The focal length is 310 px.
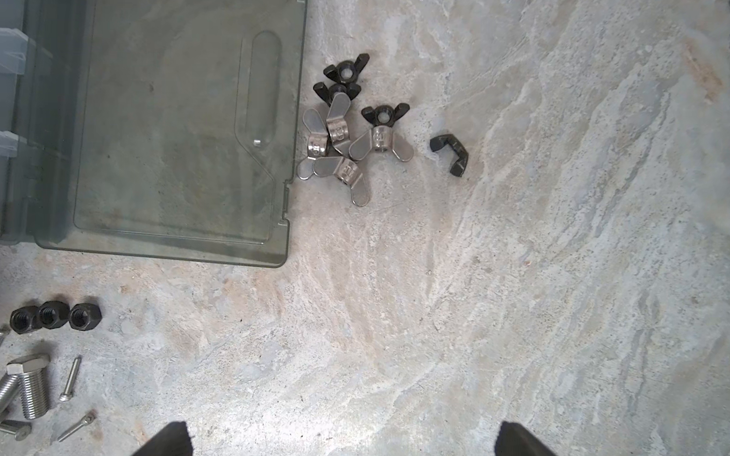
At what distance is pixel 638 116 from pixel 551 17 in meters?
0.110

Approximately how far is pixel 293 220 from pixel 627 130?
298mm

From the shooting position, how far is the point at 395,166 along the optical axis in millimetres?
287

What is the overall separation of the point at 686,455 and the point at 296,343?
0.338 metres

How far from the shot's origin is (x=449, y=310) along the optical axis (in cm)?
27.4

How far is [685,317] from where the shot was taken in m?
0.280

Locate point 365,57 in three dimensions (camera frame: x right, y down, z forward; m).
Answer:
(-0.002, -0.132, 0.279)

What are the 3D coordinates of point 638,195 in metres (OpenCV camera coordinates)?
(0.231, -0.024, 0.291)

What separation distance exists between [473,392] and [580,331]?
0.338 feet

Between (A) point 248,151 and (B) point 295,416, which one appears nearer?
(B) point 295,416

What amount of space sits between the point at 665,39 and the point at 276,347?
0.418 metres

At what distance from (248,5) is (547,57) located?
0.270 m

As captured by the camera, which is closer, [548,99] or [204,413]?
[204,413]

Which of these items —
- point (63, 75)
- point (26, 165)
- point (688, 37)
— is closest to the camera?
point (26, 165)

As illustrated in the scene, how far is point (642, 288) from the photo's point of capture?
28.2 cm

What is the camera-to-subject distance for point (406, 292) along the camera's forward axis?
0.274 m

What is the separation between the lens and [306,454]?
25.4 centimetres

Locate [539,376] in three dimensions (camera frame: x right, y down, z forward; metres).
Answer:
(0.147, 0.120, 0.270)

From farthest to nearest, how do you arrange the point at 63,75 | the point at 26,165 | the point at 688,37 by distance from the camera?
the point at 688,37, the point at 63,75, the point at 26,165

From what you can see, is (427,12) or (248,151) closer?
(248,151)

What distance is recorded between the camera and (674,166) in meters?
0.295

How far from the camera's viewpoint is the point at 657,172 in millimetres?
294

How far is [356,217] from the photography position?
0.281m
